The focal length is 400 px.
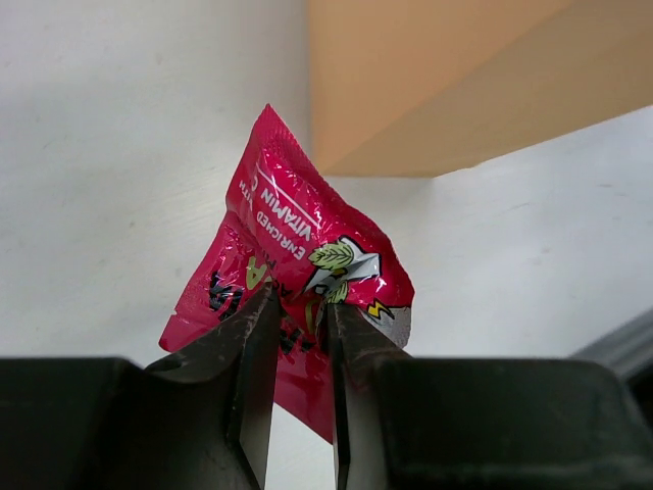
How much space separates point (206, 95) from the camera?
29.0cm

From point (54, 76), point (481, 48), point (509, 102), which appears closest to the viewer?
point (481, 48)

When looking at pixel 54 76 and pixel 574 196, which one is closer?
pixel 54 76

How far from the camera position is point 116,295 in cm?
27.0

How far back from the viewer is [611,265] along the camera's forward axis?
1.341 feet

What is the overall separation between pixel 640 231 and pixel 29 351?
0.561m

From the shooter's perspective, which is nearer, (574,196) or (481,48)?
(481,48)

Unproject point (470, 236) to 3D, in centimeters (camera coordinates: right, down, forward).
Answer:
(13.6, -1.1, 35.7)

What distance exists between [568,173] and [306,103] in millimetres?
273

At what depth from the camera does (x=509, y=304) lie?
0.369m

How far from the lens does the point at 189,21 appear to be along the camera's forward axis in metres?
0.287

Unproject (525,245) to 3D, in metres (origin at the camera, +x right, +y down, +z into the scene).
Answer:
(0.195, -0.003, 0.376)

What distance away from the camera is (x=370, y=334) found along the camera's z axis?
0.311 feet

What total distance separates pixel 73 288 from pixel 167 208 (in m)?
0.080

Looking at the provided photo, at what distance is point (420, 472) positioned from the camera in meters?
0.029

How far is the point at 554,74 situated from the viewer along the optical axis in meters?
0.141

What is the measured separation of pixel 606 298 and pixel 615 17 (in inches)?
15.11
